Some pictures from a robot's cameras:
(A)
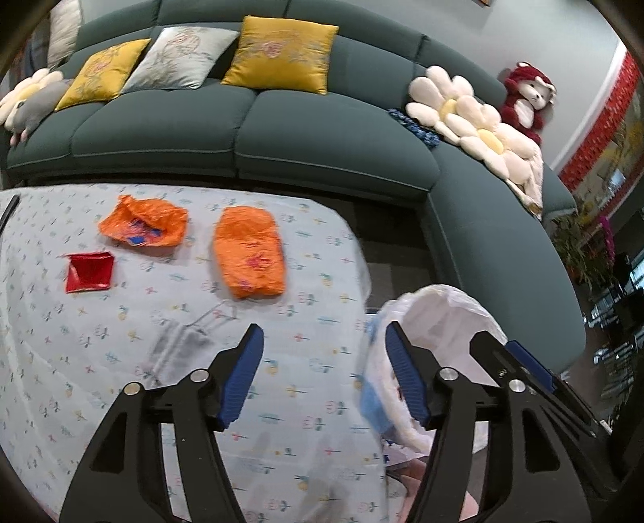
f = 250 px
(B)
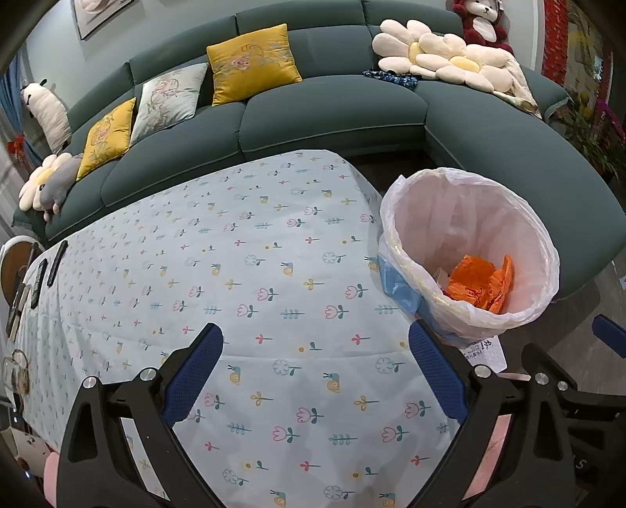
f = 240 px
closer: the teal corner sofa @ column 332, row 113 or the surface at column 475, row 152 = The surface at column 475, row 152
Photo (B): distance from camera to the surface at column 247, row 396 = 7.8 in
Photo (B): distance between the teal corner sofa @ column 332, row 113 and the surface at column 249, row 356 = 30.5 in
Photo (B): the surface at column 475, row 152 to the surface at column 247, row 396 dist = 29.2 in
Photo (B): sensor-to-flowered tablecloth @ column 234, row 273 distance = 11.4 in
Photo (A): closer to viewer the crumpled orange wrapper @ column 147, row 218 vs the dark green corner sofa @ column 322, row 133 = The crumpled orange wrapper
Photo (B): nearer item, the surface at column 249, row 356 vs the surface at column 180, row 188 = The surface at column 249, row 356
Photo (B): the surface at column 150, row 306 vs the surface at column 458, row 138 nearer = The surface at column 150, row 306
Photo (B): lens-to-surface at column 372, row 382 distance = 7.6 in
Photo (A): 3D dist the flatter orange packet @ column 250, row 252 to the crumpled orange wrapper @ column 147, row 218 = 6.7 in
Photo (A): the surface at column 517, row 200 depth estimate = 32.0 in
